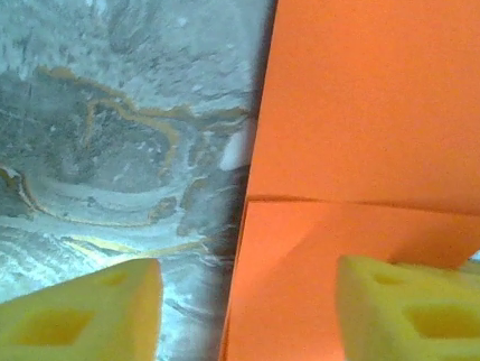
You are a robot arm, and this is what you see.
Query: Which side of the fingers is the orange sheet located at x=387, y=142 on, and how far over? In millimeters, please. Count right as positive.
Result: +50
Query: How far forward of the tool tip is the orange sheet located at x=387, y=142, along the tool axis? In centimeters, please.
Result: 6.8
